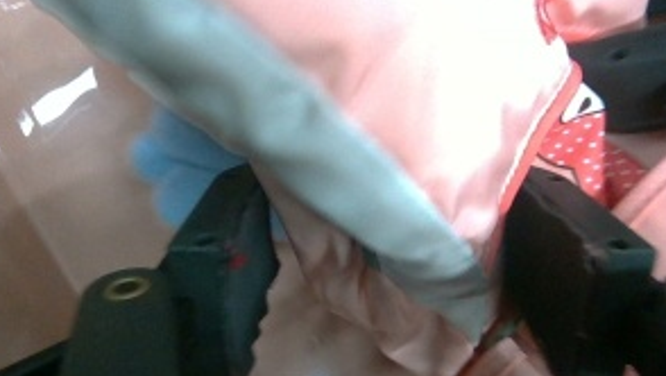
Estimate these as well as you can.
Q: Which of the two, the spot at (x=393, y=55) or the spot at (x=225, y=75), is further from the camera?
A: the spot at (x=393, y=55)
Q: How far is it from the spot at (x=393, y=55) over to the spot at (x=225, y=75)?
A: 33 millimeters
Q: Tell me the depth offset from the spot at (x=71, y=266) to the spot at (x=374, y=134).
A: -62 millimeters
